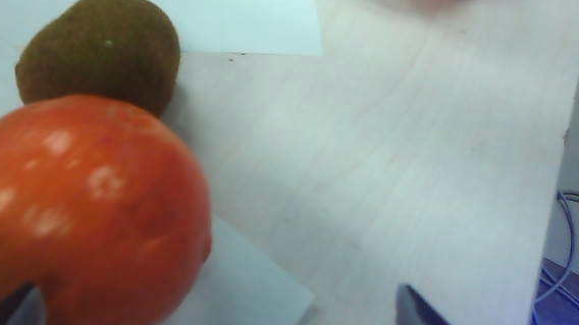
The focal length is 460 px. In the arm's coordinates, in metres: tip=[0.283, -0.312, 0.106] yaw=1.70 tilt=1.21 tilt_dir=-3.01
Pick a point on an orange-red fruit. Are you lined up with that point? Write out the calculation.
Orange-red fruit: at (70, 217)
Spot straight below the gripper: below the picture
Gap right in the picture: about -0.034 m
Gap up in the picture: about 0.016 m
Picture right, in the arm's axes = (cos(yaw), sin(yaw)) = (cos(1.70), sin(1.70)) = (-0.129, 0.992)
Picture up, in the arm's axes = (-sin(yaw), cos(yaw)) = (-0.992, -0.129)
Move = gap right * picture right + gap up * picture up = -0.034 * (-0.129, 0.992) + 0.016 * (-0.992, -0.129) = (-0.011, -0.036) m
Target = tip + move = (0.283, -0.312) + (-0.011, -0.036) = (0.272, -0.348) m
Length of the move = sqrt((-0.011)^2 + (-0.036)^2) = 0.038 m
Lined up (within 0.02 m)? 0.038 >= 0.02, so no
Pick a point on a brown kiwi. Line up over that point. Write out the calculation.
Brown kiwi: at (101, 53)
Spot straight below the gripper: below the picture
Gap right in the picture: about -0.052 m
Gap up in the picture: about 0.094 m
Picture right, in the arm's axes = (cos(yaw), sin(yaw)) = (cos(1.70), sin(1.70)) = (-0.129, 0.992)
Picture up, in the arm's axes = (-sin(yaw), cos(yaw)) = (-0.992, -0.129)
Move = gap right * picture right + gap up * picture up = -0.052 * (-0.129, 0.992) + 0.094 * (-0.992, -0.129) = (-0.087, -0.064) m
Target = tip + move = (0.283, -0.312) + (-0.087, -0.064) = (0.196, -0.376) m
Length of the move = sqrt((-0.087)^2 + (-0.064)^2) = 0.108 m
Lined up already (within 0.02 m)? 0.108 >= 0.02, so no
